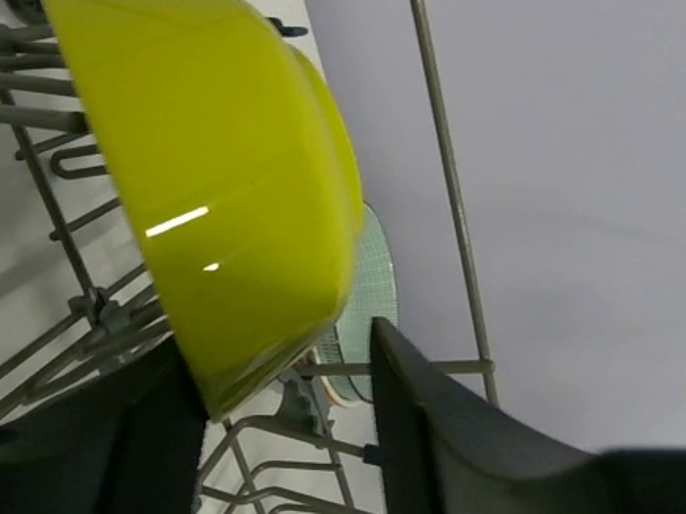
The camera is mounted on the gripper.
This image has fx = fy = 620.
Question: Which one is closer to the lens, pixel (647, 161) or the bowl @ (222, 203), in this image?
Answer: bowl @ (222, 203)

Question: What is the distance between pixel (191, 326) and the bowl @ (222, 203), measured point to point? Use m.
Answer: 0.022

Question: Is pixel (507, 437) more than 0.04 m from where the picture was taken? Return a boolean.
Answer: true

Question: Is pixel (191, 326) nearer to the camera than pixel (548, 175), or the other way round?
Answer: pixel (191, 326)

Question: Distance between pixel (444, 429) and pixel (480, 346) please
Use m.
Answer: 0.170

